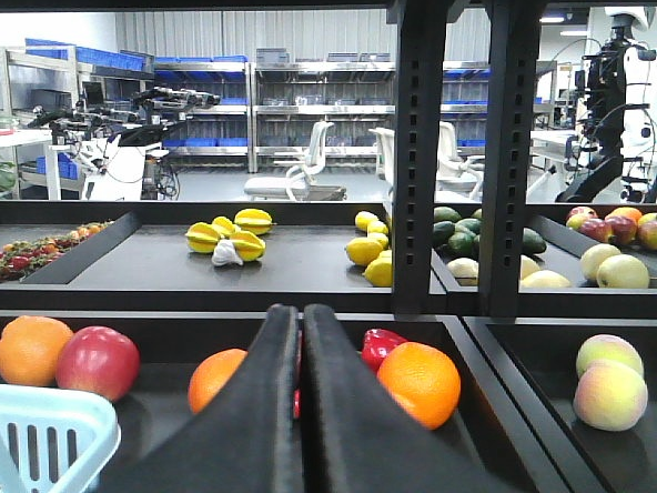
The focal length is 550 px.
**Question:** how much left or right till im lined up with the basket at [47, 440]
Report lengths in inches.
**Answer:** left: 7.6

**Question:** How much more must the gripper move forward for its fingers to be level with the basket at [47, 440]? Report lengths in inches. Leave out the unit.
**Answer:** 9.1

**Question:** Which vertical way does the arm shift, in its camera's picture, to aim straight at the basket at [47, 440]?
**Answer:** down

